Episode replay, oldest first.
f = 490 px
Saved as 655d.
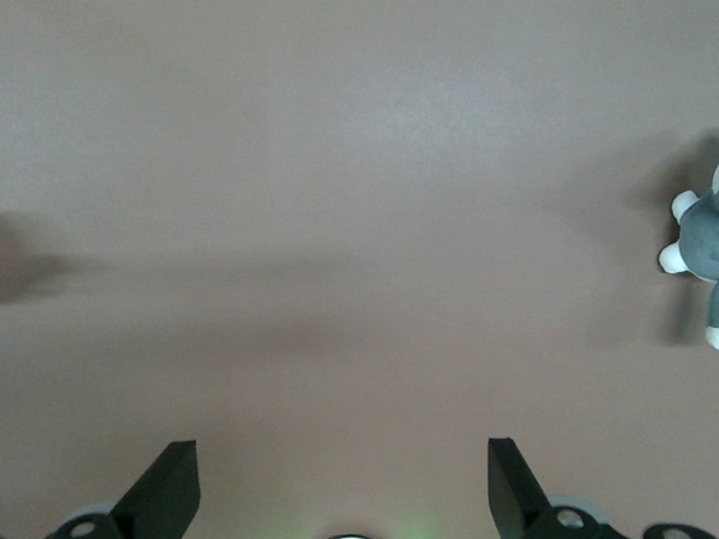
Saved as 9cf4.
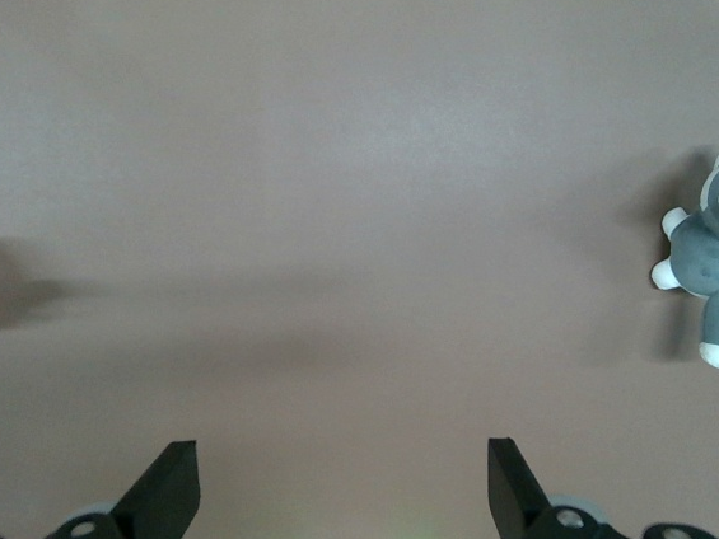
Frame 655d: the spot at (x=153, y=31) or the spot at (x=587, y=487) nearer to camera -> That would be the spot at (x=153, y=31).
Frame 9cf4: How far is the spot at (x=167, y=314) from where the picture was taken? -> 67.0 cm or so.
